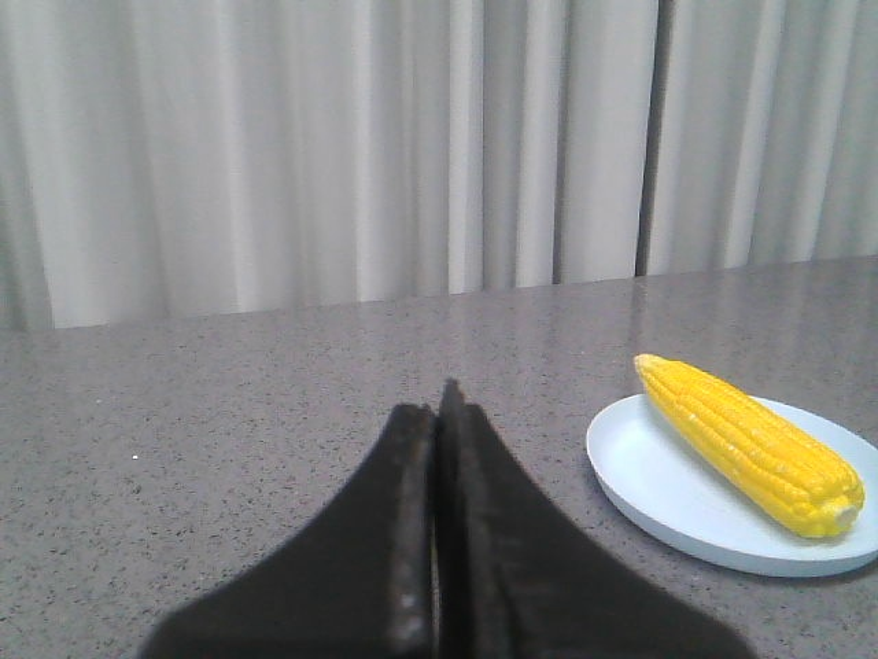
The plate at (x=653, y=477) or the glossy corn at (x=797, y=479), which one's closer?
the glossy corn
